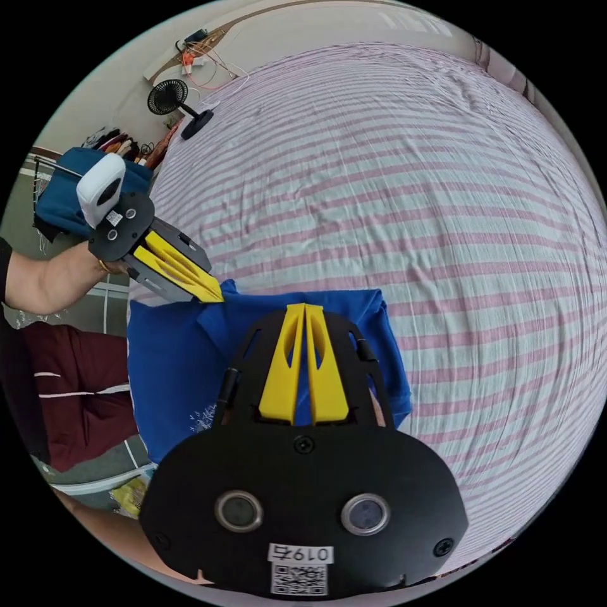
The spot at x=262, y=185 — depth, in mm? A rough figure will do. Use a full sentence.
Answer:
The distance between the lens and the spot at x=262, y=185 is 313 mm.
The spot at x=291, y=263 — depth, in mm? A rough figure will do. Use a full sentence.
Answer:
The distance between the lens and the spot at x=291, y=263 is 273 mm.
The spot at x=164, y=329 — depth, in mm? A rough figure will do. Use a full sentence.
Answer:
The distance between the lens and the spot at x=164, y=329 is 368 mm.
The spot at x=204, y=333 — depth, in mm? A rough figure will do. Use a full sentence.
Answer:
The distance between the lens and the spot at x=204, y=333 is 302 mm.
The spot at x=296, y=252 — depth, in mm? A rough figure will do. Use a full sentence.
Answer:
The distance between the lens and the spot at x=296, y=252 is 273 mm.
